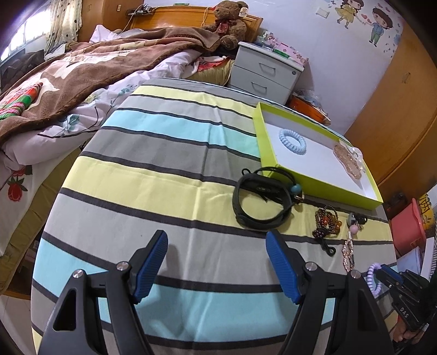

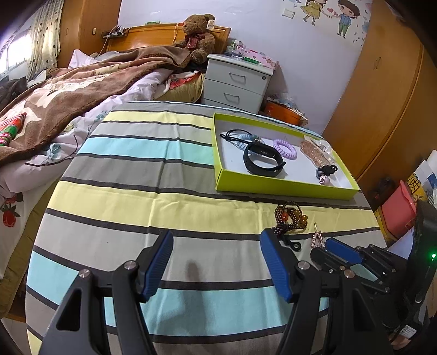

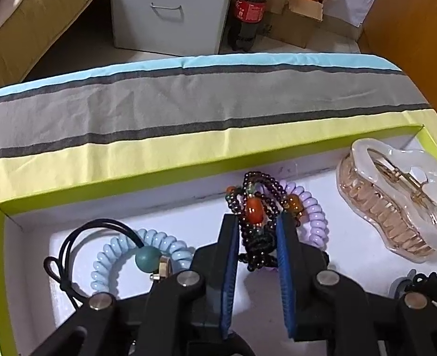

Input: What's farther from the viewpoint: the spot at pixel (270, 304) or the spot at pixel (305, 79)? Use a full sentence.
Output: Of the two, the spot at pixel (270, 304) and the spot at pixel (305, 79), the farther is the spot at pixel (305, 79).
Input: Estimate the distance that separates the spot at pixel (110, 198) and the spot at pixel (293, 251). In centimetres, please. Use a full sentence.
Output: Between the spot at pixel (110, 198) and the spot at pixel (293, 251), the distance is 9 centimeters.
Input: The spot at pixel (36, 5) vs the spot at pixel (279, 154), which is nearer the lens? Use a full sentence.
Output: Of the spot at pixel (36, 5) and the spot at pixel (279, 154), nearest the camera position is the spot at pixel (279, 154).
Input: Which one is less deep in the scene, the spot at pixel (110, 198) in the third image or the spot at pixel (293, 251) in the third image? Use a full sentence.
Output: In the depth comparison of the spot at pixel (110, 198) in the third image and the spot at pixel (293, 251) in the third image, the closer one is the spot at pixel (293, 251) in the third image.
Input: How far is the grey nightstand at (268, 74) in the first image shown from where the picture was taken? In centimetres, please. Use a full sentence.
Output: The camera sees the grey nightstand at (268, 74) in the first image shown at a depth of 77 centimeters.
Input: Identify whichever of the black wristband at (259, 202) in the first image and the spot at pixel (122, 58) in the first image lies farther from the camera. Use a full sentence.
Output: Between the black wristband at (259, 202) in the first image and the spot at pixel (122, 58) in the first image, the greater distance from the camera belongs to the spot at pixel (122, 58) in the first image.
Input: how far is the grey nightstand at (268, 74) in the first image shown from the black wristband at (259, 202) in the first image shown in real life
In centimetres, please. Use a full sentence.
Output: A string stretched from the black wristband at (259, 202) in the first image shown to the grey nightstand at (268, 74) in the first image shown would measure 94 centimeters.
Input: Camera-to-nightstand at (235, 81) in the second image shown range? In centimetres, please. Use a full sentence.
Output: The distance between the lens and the nightstand at (235, 81) in the second image shown is 85 centimeters.
